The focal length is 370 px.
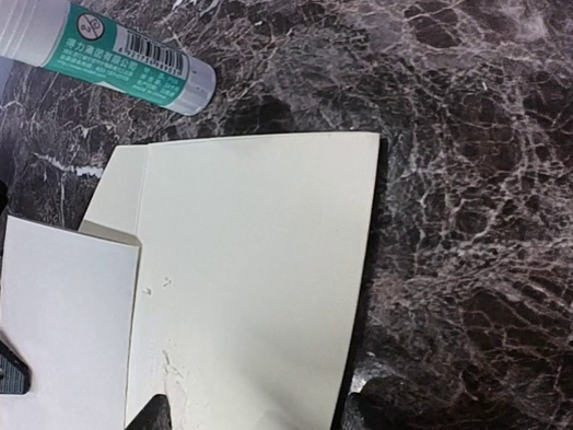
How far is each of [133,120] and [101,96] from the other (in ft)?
0.164

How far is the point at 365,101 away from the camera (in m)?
0.105

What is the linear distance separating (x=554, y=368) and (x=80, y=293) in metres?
0.184

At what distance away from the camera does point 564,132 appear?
73mm

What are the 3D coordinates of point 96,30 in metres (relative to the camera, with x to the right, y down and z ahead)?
(-0.057, -0.058, 0.096)

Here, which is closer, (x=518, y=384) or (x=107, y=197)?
(x=518, y=384)

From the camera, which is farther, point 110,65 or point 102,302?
point 102,302

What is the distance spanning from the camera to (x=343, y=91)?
0.109m

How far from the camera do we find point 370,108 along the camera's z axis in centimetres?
10.4

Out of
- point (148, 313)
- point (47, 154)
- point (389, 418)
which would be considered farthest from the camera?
point (47, 154)

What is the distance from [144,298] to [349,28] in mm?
130

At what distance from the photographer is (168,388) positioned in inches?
5.26

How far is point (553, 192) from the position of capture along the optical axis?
0.242 feet

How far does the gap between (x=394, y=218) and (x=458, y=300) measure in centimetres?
2.7

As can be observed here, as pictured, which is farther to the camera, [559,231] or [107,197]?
[107,197]

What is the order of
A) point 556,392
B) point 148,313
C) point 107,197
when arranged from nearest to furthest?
point 556,392
point 148,313
point 107,197

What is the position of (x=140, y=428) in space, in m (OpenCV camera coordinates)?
(-0.032, 0.048, 0.070)

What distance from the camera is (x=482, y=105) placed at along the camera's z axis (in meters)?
0.085

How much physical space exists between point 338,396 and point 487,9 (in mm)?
117

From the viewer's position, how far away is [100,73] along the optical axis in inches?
4.12

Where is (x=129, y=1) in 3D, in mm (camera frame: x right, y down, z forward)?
(-98, -138, 199)

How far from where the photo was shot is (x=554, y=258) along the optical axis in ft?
0.237

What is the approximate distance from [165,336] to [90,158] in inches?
4.83
